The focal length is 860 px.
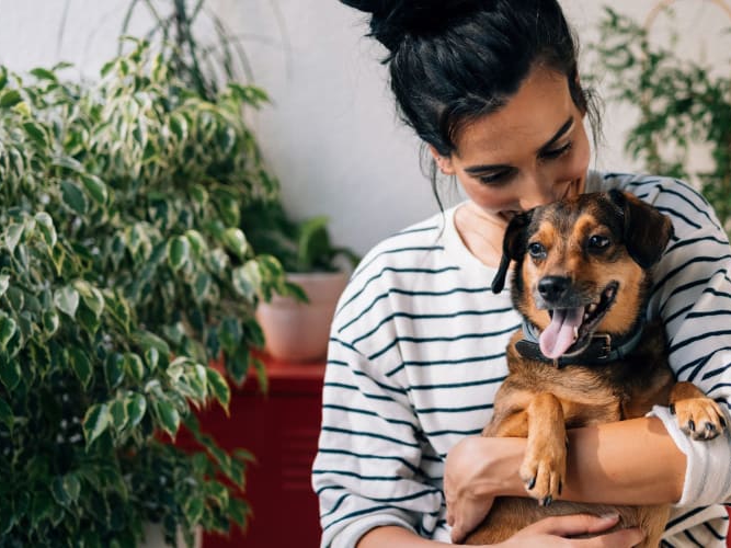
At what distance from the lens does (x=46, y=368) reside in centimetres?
184

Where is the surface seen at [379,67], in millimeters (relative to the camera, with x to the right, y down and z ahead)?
(46, -655, 2728)

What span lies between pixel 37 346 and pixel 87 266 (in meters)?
0.26

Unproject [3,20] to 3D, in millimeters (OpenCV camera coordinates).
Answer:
(-1152, -811, 2849)

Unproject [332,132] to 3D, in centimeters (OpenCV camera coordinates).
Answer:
(-11, -47, 286)

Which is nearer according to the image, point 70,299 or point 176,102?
point 70,299

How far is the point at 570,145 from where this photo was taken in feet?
4.14

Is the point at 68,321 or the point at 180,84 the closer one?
the point at 68,321

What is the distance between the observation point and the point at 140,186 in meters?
2.16

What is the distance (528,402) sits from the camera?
128cm

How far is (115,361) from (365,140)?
126 centimetres

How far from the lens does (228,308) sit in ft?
7.56

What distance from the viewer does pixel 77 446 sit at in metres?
2.05

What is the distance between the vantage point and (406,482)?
1423mm

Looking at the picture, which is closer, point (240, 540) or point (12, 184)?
point (12, 184)

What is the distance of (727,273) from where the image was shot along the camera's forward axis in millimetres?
1243

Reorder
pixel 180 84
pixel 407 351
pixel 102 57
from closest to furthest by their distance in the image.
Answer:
pixel 407 351 → pixel 180 84 → pixel 102 57

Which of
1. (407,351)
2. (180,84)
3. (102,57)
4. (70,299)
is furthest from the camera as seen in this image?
(102,57)

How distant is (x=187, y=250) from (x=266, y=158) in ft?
2.98

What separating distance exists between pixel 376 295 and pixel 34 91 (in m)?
1.06

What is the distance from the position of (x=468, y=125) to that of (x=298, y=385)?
1443 mm

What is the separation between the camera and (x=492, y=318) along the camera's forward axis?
56.1 inches

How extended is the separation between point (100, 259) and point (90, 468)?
1.62ft
